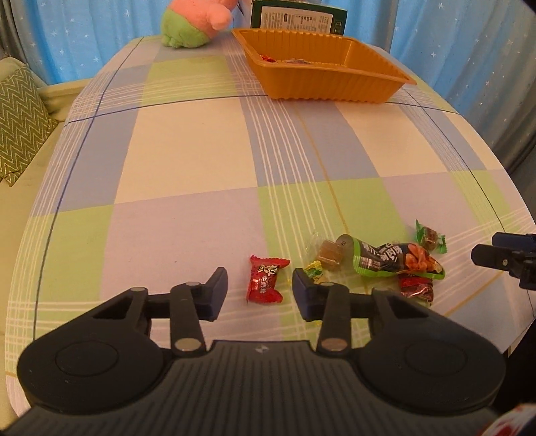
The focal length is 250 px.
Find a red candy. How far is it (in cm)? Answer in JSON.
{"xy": [265, 279], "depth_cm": 17.6}
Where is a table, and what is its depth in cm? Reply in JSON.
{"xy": [188, 158], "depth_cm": 26.2}
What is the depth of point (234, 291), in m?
0.187
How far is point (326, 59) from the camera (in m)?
0.443
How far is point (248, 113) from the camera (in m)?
0.318
